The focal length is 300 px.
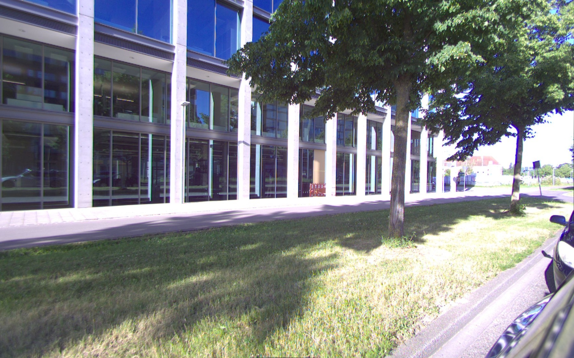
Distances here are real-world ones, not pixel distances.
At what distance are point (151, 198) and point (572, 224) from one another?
1693 cm

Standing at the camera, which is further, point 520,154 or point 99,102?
point 99,102

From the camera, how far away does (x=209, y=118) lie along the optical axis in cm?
1710

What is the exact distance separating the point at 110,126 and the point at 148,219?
668 cm

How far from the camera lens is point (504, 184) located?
4787cm

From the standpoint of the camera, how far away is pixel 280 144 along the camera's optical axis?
2061 cm

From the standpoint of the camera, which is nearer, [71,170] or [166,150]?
[71,170]

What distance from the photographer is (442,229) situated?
27.0 ft

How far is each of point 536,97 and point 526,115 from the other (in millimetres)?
765

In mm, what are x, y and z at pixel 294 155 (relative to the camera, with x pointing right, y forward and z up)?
(693, 18783, 1228)

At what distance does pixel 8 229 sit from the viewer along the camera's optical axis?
7.43 m

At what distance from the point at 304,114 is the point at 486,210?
10935 mm

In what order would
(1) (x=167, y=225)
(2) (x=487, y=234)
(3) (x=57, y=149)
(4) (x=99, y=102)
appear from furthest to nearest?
(4) (x=99, y=102), (3) (x=57, y=149), (1) (x=167, y=225), (2) (x=487, y=234)

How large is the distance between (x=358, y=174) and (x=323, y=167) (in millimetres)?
2913

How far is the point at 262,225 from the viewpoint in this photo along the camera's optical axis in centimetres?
921

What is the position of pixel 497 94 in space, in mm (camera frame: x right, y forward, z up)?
(8222, 11379, 2996)

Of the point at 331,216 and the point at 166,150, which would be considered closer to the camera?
the point at 331,216

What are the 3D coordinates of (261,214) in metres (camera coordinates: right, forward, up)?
(-0.79, 10.88, -1.39)

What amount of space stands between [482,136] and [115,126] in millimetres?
18117

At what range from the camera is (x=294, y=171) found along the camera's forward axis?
18792 mm

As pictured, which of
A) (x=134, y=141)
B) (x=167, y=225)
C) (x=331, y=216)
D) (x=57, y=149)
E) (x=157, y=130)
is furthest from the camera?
(x=134, y=141)

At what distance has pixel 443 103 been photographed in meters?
14.0

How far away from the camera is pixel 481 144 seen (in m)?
15.5
